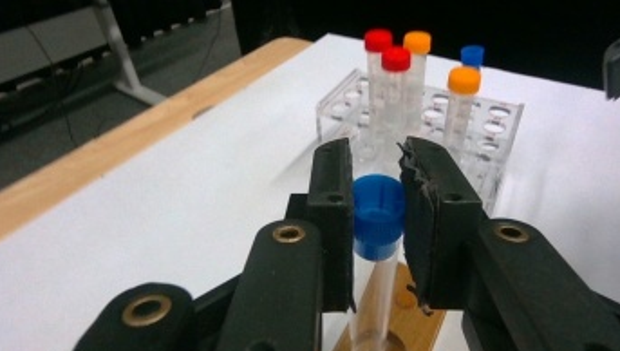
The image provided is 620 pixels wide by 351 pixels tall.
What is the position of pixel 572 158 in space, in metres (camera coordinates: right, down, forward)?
(0.253, -0.016, 0.358)

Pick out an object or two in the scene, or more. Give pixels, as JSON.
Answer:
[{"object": "clear test tube", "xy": [373, 290]}]

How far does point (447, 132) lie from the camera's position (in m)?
0.284

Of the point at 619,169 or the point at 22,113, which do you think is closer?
the point at 619,169

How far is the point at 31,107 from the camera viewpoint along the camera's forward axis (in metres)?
1.787

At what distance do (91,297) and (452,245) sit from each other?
29.1 cm

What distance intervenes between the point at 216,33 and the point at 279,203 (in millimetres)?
2249

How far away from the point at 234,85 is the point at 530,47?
669 mm

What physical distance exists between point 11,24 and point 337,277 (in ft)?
6.199

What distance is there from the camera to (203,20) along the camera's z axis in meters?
2.522

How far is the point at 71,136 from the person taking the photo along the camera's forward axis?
1.591 meters

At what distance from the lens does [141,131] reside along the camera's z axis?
483mm

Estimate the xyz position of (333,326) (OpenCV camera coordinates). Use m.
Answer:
(0.015, 0.095, 0.252)

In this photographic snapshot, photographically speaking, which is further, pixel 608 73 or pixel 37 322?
pixel 37 322

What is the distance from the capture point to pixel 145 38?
2268 millimetres

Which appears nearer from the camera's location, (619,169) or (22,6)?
(619,169)

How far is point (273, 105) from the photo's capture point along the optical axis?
0.472m

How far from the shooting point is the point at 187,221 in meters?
0.339
